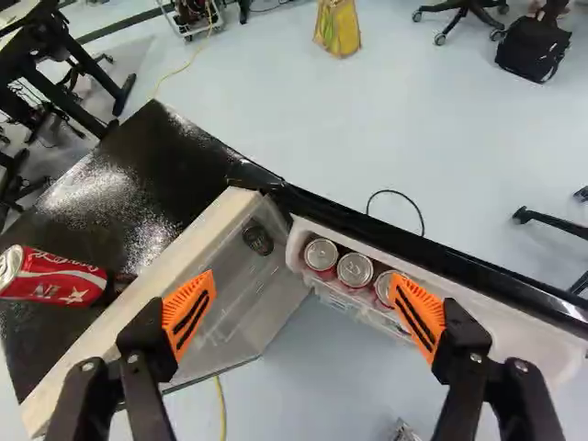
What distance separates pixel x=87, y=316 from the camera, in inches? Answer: 12.2
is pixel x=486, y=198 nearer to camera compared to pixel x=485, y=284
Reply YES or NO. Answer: NO
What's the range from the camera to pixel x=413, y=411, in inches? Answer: 31.8
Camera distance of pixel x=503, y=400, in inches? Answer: 4.0
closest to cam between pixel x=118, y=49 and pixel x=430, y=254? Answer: pixel x=430, y=254
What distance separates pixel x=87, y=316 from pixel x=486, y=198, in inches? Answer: 58.6
